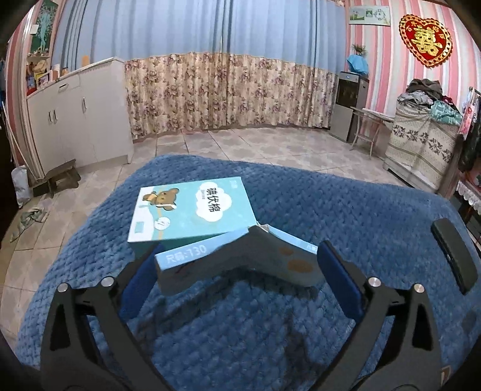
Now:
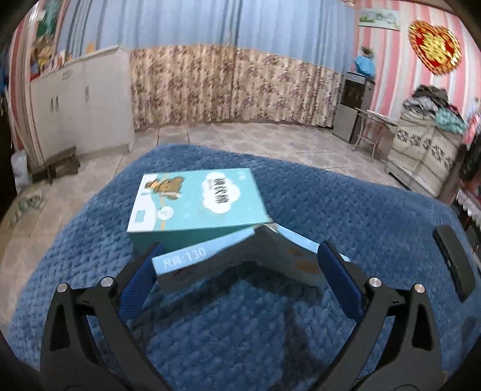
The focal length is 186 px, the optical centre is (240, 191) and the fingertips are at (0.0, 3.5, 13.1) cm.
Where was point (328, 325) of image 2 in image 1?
[322, 324]
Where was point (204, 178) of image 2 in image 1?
[198, 189]
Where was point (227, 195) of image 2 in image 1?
[219, 203]
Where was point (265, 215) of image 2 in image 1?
[256, 220]
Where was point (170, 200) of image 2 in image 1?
[167, 211]
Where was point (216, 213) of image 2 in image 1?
[209, 221]
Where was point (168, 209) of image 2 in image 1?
[164, 220]
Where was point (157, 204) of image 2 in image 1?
[154, 216]
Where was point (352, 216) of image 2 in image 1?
[346, 217]
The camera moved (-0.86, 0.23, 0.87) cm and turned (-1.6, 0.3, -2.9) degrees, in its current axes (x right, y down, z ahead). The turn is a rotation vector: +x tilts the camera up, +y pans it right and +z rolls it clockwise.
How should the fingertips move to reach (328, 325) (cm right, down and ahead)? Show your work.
Match in image 1: (322, 324)
Lens distortion: too large to triangulate
Estimated depth ≈ 10.9 cm
Right of the camera ≈ 7.1 cm
Down from the camera ≈ 10.9 cm
Offset = (right, down, depth) - fingertips = (7.1, 10.9, 10.9) - (0.0, 3.5, 13.1) = (7.1, 7.4, -2.2) cm
Between the fingers? no
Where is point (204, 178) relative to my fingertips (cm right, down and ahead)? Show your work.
Match in image 1: (198, 189)
Lens distortion: small
Without the rotation = (198, 189) rotated by (1.6, -0.3, 2.9) degrees = (197, 182)
Parallax in x = 197 - 204 = -7 px, too small to triangulate
Estimated depth ≈ 16.8 cm
Right of the camera = (x - centre x) * depth / focal length = (204 - 240) * 16.8 / 186 = -3.3 cm
Down from the camera = (y - centre y) * depth / focal length = (178 - 191) * 16.8 / 186 = -1.2 cm
Offset = (right, down, depth) - fingertips = (-3.3, -1.2, 16.8) - (0.0, 3.5, 13.1) = (-3.3, -4.7, 3.7) cm
Between the fingers? no
